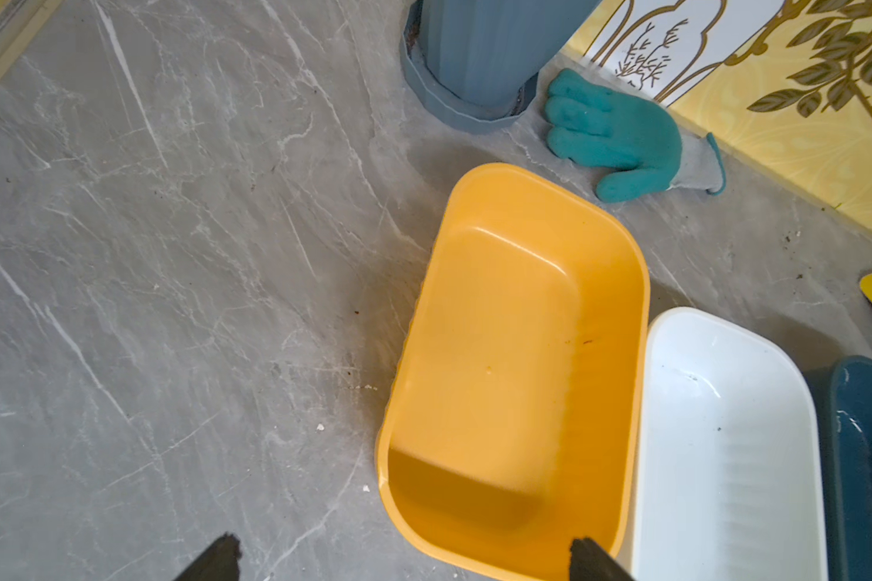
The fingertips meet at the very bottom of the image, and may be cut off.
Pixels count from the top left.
1. Range to the orange box near column 619, row 289? (in cm) Leave out the unit.
30.6
2. Lateral offset, tool tip to the orange box near column 619, row 289? (in cm) Leave out the unit. Count left as positive.
-17.2
